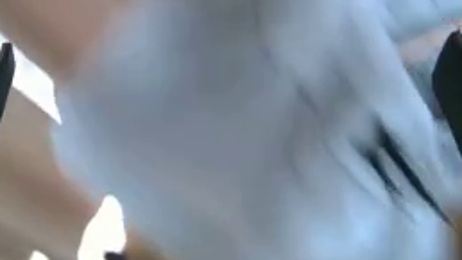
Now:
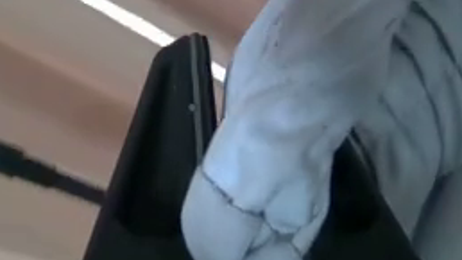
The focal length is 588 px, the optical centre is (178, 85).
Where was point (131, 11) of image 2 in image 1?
out of view
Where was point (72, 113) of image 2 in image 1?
out of view
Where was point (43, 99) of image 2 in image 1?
out of view
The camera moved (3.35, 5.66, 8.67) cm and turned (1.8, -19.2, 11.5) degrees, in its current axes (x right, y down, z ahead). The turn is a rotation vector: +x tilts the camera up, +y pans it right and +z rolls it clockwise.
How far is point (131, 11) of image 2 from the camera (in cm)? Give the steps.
Same point in image 1: out of view, so can't triangulate
Depth ≈ 74.7 cm
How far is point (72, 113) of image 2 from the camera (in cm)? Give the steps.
Same point in image 1: out of view, so can't triangulate
Depth ≈ 81.5 cm
